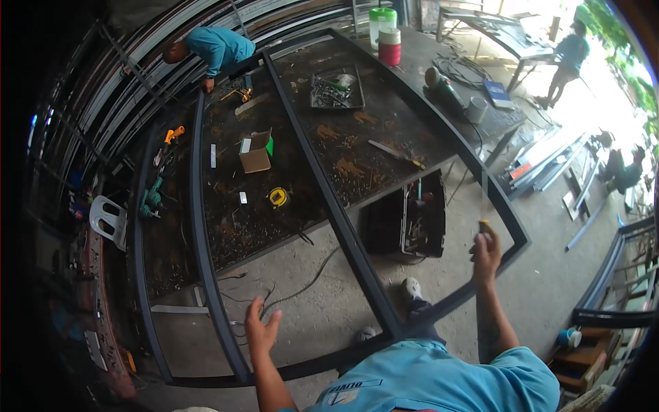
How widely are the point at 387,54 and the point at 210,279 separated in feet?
4.146

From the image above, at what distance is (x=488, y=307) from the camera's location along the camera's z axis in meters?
0.316

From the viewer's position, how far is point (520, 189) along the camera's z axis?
1.263m

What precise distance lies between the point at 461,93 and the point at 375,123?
51.2 cm

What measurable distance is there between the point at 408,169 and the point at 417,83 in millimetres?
518

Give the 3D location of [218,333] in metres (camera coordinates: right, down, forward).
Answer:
(-0.407, 0.408, 0.473)

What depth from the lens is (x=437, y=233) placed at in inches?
45.69

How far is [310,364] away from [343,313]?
2.580 feet

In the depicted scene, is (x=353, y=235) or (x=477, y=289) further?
(x=353, y=235)

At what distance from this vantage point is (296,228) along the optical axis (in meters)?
0.650

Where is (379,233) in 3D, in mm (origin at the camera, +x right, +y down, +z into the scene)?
(188, 195, 1301)

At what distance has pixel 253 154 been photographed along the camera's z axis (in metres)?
0.719

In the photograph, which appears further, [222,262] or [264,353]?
[222,262]

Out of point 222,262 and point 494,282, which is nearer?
point 494,282

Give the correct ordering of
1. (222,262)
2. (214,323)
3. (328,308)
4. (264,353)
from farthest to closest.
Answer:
(328,308) > (222,262) > (214,323) > (264,353)

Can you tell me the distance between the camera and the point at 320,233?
1379mm

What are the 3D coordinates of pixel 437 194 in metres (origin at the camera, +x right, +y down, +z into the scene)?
(0.558, -0.050, 1.254)

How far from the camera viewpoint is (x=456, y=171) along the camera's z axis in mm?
1465

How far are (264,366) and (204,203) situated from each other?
0.673 metres

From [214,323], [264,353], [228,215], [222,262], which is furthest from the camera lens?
[228,215]

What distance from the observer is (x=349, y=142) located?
76.5 centimetres

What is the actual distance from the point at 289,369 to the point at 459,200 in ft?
4.707

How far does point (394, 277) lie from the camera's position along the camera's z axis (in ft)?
4.133
